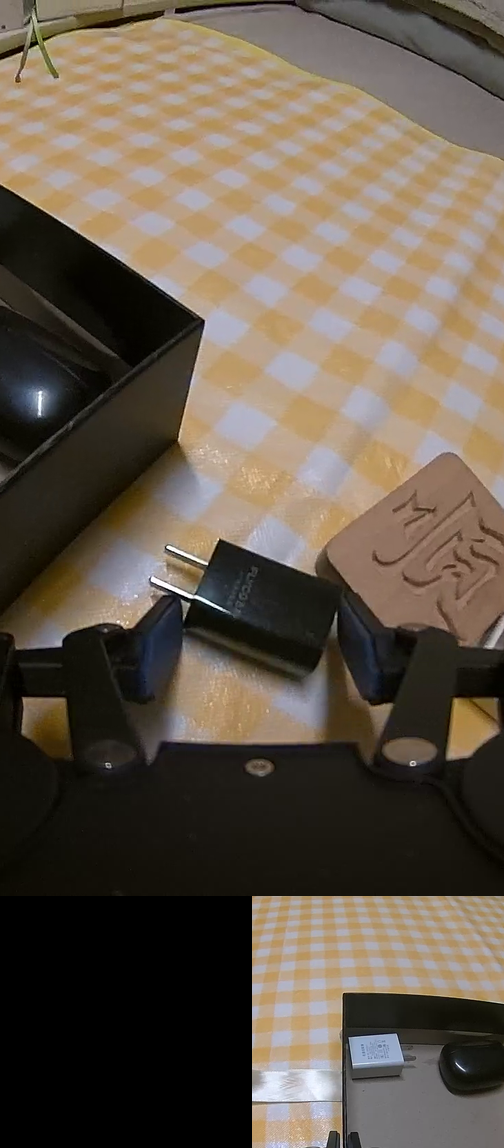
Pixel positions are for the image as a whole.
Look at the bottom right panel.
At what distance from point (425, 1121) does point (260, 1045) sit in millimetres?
182

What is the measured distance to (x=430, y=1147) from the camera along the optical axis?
20.7 centimetres

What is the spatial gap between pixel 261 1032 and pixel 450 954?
0.985 feet

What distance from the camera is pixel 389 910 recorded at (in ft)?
1.516

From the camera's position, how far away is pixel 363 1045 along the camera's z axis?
0.238 metres

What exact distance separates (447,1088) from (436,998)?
0.088 meters

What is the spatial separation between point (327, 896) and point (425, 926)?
20.4cm

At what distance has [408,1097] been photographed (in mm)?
235

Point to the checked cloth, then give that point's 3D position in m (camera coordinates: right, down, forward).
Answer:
[344, 944], at (-0.046, -0.118, 0.379)

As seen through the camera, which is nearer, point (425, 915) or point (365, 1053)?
point (365, 1053)

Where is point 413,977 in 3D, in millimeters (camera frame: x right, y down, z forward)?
(49, -60, 348)

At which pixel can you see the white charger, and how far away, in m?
[374, 1056], 0.233 m

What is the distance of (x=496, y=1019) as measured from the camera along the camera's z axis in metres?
0.253

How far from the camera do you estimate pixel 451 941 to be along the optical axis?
0.423 meters

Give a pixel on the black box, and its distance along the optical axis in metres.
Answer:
[450,1010], 0.243 metres

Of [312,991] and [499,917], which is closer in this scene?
[312,991]

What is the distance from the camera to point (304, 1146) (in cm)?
19.5

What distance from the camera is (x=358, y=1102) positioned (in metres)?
0.226

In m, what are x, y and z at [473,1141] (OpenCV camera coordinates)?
(0.093, 0.106, 0.214)

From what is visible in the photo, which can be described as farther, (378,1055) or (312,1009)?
(312,1009)
